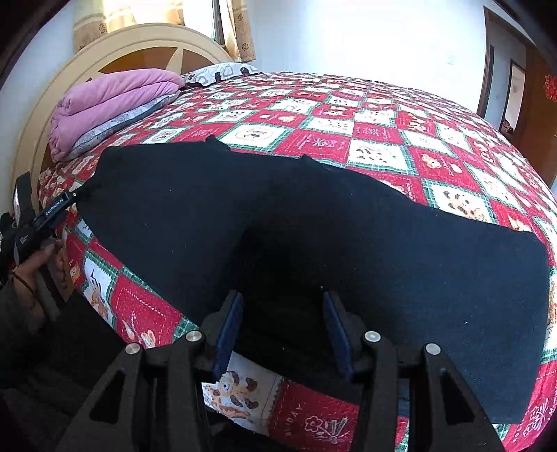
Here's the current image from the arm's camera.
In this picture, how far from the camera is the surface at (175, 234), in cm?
15.8
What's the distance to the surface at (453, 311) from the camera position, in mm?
94
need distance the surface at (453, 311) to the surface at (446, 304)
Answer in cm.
0.8
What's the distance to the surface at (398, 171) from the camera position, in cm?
20.4
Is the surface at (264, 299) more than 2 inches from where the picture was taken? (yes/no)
Yes
